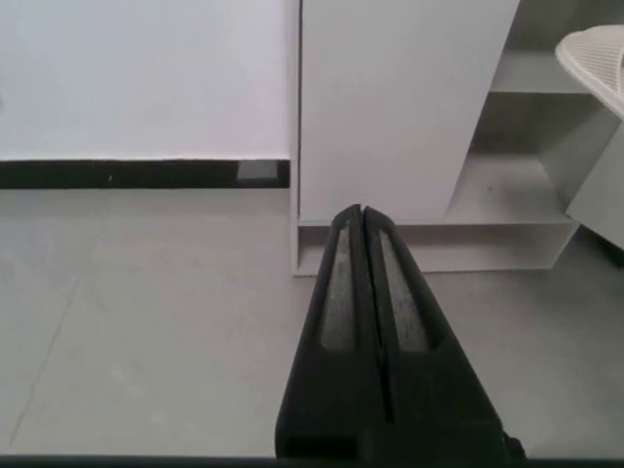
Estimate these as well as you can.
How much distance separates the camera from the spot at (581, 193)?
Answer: about 55.6 cm
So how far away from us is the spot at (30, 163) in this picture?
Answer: about 72.5 cm
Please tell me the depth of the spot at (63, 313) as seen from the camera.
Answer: about 59.7 cm
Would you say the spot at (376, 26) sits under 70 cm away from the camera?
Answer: yes
